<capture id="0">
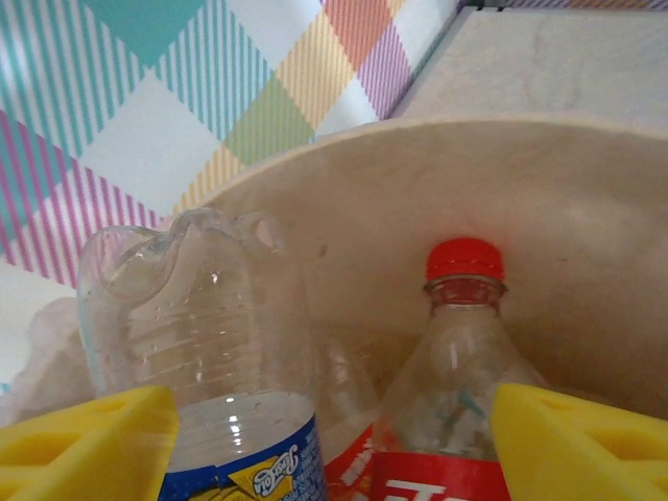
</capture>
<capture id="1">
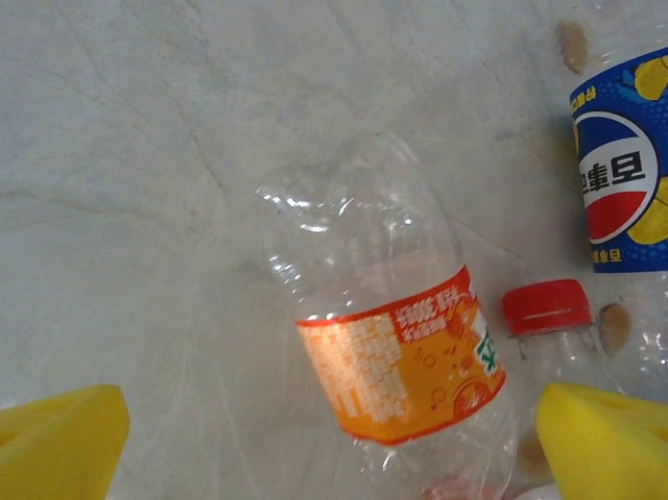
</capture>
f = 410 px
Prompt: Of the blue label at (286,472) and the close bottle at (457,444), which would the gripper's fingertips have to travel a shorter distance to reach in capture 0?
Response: The blue label

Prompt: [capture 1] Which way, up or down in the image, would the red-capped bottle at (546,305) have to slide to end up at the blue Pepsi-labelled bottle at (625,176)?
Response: Up

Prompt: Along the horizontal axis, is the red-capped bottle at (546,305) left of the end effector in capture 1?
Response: No

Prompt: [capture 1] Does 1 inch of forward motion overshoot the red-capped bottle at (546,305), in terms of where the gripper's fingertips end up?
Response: No

